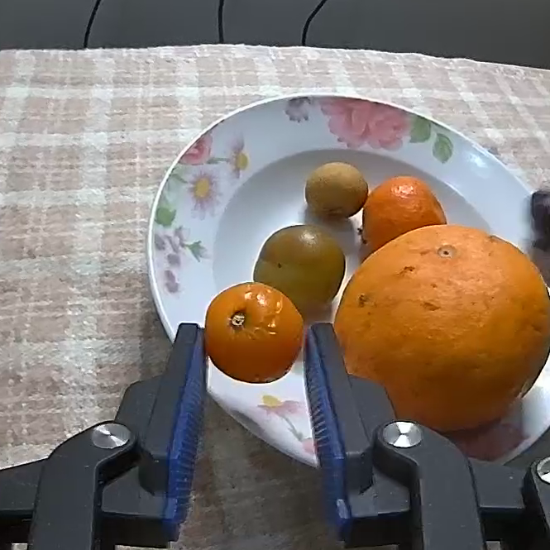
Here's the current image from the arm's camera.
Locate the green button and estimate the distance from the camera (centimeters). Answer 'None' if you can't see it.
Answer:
None
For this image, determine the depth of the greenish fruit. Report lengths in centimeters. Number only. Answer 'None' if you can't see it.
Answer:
18
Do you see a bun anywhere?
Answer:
no
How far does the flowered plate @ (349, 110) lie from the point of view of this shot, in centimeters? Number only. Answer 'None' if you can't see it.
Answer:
24
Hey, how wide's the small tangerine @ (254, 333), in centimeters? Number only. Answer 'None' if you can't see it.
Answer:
2
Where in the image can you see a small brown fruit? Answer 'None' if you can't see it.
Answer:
(337, 190)
